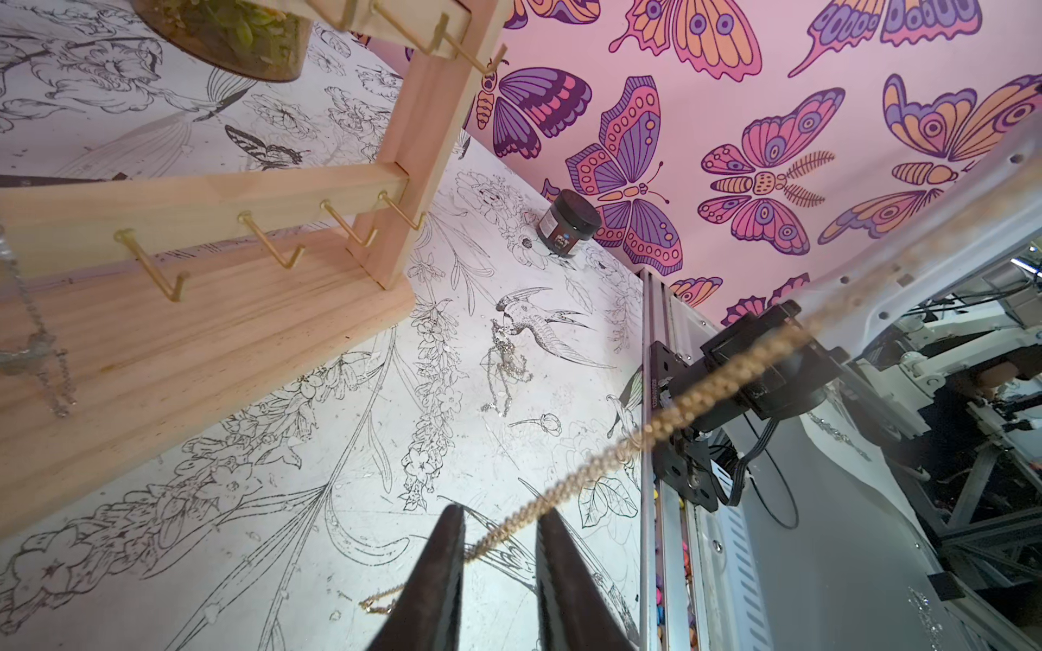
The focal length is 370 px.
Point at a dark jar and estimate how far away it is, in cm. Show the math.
Position in the image: (570, 222)
Edges: (547, 247), (587, 202)
Size in pixels = sqrt((587 - 547)**2 + (247 - 202)**2) = 60 px
Actual size ~ 7.7 cm
Depth = focal length * actual size / size in pixels = 370 * 7.7 / 60 = 47.5 cm
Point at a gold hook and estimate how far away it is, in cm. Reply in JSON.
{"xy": [125, 236], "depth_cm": 12.4}
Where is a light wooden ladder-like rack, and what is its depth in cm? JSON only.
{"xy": [171, 360], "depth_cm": 17.6}
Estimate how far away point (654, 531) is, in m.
0.298
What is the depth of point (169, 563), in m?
0.145
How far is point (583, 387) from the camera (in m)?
0.360
